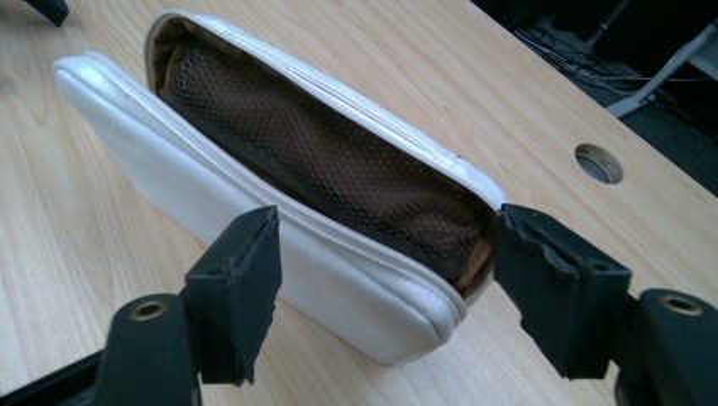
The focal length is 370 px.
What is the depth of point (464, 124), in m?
0.34
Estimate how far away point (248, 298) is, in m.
0.07
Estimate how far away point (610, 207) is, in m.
0.32
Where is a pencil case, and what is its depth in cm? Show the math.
Pixel: (246, 134)
Edge pixels: (147, 79), (475, 297)
Apparent size = √((475 − 147)² + (297 − 79)²) = 394 px
True size ≈ 22.1 cm
Distance from the camera = focal length × true size / apparent size = 370 × 22.1 / 394 = 20.8 cm
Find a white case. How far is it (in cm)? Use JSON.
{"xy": [375, 296], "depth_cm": 13.0}
